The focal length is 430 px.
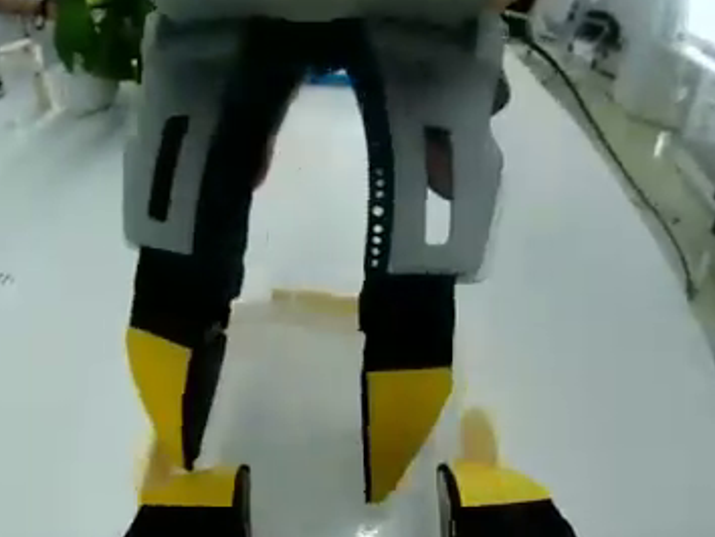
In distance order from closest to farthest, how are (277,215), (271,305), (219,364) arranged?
(219,364) < (271,305) < (277,215)

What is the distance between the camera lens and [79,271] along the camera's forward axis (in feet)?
0.962

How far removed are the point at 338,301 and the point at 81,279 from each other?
0.204 meters

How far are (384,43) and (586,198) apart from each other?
39.6 centimetres

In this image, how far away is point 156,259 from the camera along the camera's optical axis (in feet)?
0.330

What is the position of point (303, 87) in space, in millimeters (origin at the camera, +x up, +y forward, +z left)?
(268, 593, 78)

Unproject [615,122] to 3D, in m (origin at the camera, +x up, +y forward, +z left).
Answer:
(1.188, 2.905, -2.117)

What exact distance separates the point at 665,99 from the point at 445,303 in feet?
12.802

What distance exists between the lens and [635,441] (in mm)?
209

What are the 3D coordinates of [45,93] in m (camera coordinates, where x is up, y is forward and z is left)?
(0.296, 0.537, 0.524)

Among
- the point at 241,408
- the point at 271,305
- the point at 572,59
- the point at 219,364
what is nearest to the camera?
the point at 219,364

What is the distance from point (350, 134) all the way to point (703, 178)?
311.4 centimetres

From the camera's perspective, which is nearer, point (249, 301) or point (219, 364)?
point (219, 364)

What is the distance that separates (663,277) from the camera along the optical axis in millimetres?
321

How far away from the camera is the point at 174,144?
0.319 feet

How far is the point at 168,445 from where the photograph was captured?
0.354 ft

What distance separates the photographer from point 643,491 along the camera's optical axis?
0.602 feet

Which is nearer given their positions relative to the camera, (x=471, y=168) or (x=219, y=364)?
(x=471, y=168)

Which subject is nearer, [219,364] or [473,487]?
[473,487]

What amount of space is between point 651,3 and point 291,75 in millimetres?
4071

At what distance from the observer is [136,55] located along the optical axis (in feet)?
1.436

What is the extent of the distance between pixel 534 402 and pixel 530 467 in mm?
43

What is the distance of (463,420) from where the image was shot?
0.736ft
